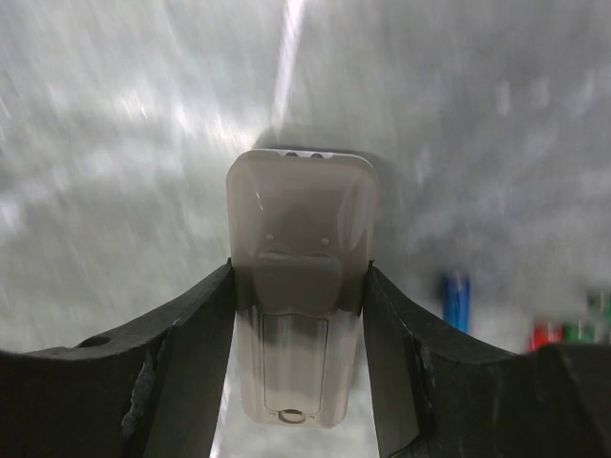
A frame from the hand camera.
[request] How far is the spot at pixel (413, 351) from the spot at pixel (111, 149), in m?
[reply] Roughly 0.131 meters in a straight line.
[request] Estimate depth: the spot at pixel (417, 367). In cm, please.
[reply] The depth is 7.1 centimeters.
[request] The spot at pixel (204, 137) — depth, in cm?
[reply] Maybe 13.6 centimeters.
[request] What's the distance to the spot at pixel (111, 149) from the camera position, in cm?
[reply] Estimated at 14.3 centimeters.
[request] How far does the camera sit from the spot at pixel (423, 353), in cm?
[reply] Approximately 6.8 centimeters.
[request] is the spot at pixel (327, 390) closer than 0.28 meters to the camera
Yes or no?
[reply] yes
